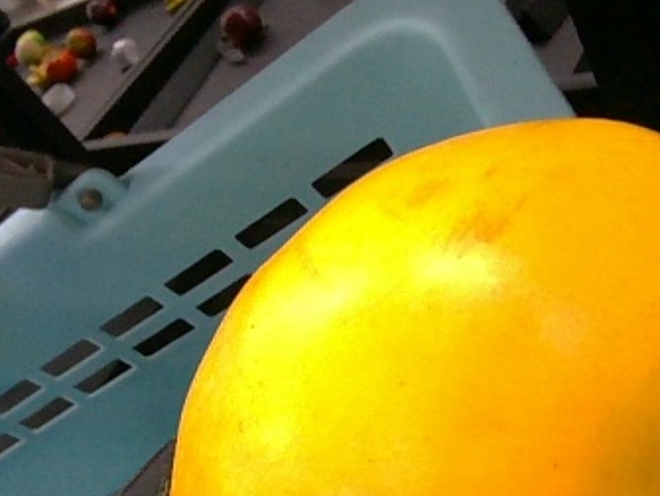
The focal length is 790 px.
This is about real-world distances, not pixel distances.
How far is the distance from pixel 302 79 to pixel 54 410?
0.165 metres

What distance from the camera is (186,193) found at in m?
0.231

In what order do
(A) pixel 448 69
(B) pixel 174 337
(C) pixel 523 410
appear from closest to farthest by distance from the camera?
(C) pixel 523 410 < (A) pixel 448 69 < (B) pixel 174 337

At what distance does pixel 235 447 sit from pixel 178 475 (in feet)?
0.036

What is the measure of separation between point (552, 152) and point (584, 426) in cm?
2.6

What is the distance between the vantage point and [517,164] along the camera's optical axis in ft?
0.237

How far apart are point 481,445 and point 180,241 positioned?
188 millimetres

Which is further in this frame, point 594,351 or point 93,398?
point 93,398

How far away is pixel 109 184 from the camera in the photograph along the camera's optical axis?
233 millimetres

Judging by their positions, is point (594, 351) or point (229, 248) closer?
point (594, 351)

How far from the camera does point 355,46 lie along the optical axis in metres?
0.208

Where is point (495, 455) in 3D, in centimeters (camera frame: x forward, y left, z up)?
(6.2, -1.3, -1.7)

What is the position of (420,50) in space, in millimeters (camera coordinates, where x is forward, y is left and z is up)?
(202, -23, 50)

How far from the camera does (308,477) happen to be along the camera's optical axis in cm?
6.4

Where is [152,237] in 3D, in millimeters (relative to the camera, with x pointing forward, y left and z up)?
(239, 53, 3)

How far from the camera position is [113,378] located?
28.7 cm

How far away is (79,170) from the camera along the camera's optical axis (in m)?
0.235

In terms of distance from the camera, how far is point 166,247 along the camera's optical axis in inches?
9.48

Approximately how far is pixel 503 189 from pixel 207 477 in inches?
1.46

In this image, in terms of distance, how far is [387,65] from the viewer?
209 mm

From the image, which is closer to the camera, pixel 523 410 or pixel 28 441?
pixel 523 410

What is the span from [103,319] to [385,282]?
204mm

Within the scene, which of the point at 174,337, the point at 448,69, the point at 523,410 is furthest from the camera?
the point at 174,337
